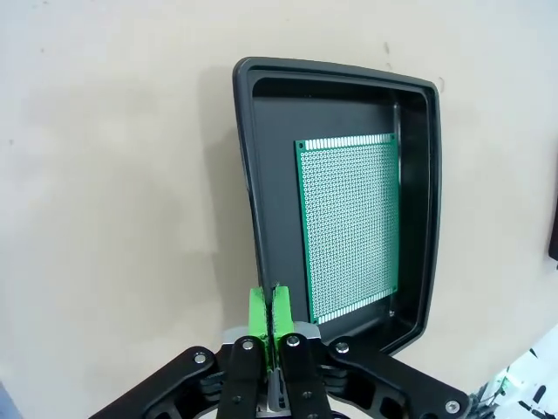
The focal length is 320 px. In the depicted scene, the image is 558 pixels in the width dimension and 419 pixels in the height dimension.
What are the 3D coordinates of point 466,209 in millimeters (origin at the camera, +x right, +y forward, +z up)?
(171, 250, 4)

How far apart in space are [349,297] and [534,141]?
30.4cm

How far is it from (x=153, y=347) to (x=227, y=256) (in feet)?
0.269

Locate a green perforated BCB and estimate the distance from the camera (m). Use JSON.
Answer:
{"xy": [349, 227], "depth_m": 0.181}

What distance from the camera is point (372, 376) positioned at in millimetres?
85

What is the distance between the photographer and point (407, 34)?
0.638 ft

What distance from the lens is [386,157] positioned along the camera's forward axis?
0.603ft

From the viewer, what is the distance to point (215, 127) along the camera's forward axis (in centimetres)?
17.0

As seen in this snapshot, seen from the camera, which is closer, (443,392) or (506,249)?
(443,392)

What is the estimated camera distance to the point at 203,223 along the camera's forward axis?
180 millimetres

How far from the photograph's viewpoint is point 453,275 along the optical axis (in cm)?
26.4

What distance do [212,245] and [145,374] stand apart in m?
0.108

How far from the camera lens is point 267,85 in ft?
0.446

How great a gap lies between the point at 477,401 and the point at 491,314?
23.66 inches

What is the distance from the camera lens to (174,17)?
0.148 meters

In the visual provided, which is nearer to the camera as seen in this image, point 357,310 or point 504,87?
point 357,310

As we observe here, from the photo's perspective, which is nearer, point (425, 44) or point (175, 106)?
point (175, 106)

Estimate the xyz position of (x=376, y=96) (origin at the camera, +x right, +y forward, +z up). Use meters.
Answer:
(0.058, 0.170, 0.068)
